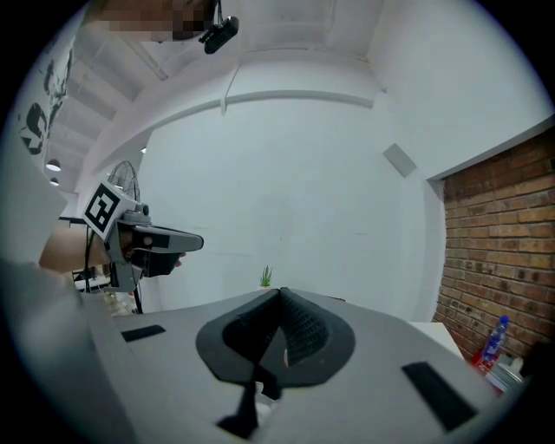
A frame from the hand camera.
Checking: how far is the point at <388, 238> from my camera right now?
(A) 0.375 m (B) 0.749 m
B
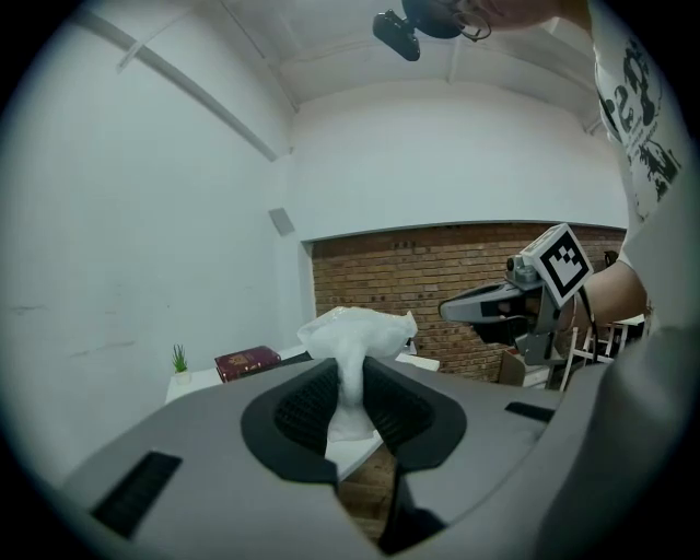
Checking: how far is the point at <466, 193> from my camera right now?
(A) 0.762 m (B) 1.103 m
B
